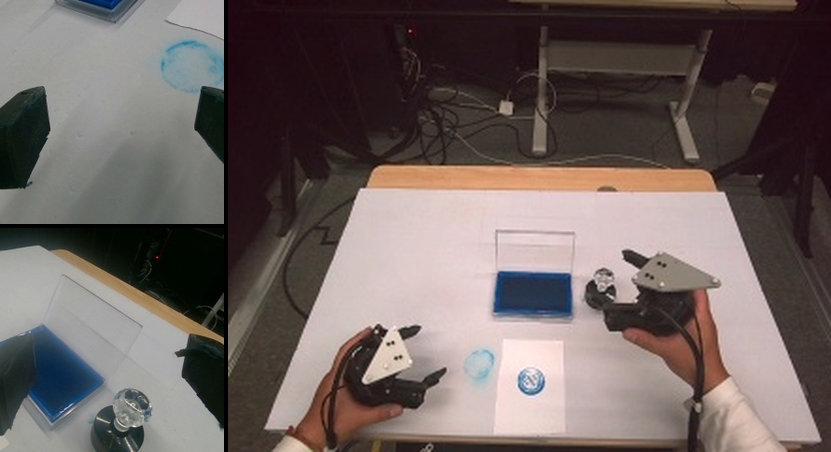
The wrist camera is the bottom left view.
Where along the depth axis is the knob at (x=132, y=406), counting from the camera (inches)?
6.8 in.
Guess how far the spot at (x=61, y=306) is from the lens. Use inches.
11.3 in.
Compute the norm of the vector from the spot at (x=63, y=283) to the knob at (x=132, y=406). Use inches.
7.5 in.
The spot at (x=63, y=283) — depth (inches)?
11.0 in.
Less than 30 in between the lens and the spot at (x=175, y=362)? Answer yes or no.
Yes.
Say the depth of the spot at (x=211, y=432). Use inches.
10.2 in.
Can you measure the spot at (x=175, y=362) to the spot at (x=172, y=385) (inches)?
1.9 in.
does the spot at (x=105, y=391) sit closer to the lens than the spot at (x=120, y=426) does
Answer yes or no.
No.
